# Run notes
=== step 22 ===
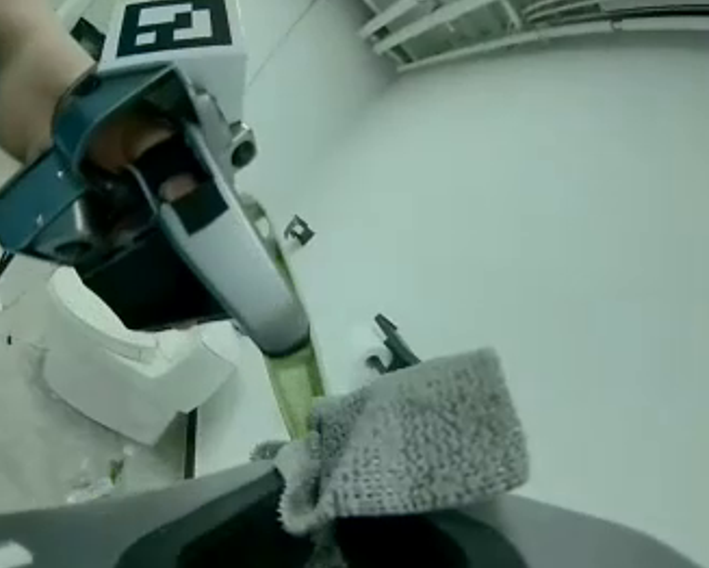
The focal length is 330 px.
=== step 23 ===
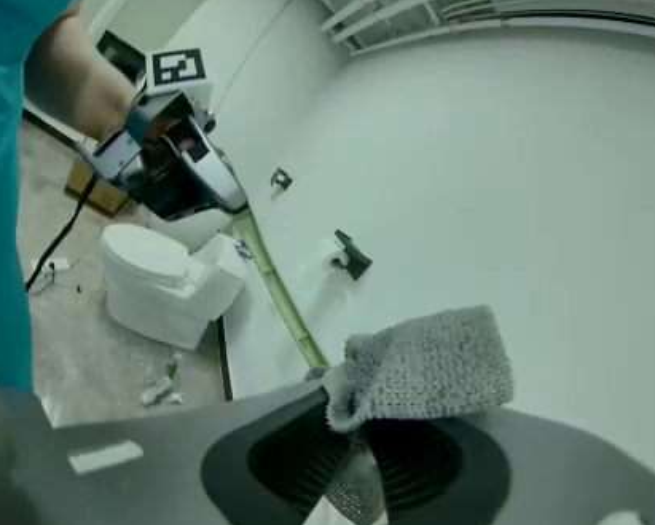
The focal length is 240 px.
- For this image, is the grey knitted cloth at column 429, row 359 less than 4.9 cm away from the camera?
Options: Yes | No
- No
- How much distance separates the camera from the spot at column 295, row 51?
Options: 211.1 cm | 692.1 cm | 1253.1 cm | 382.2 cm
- 211.1 cm
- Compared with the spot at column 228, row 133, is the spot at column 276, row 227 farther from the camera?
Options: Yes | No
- No
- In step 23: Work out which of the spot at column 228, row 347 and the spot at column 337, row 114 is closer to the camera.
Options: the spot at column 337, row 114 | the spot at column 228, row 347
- the spot at column 228, row 347
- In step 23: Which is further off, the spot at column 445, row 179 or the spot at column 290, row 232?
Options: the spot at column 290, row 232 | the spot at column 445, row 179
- the spot at column 290, row 232
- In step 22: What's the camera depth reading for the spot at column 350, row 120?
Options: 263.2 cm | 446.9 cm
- 263.2 cm
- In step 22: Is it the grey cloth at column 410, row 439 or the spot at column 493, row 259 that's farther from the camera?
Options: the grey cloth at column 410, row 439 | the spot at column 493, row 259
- the spot at column 493, row 259
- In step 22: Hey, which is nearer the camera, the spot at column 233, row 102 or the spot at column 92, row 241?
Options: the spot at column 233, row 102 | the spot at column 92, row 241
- the spot at column 92, row 241
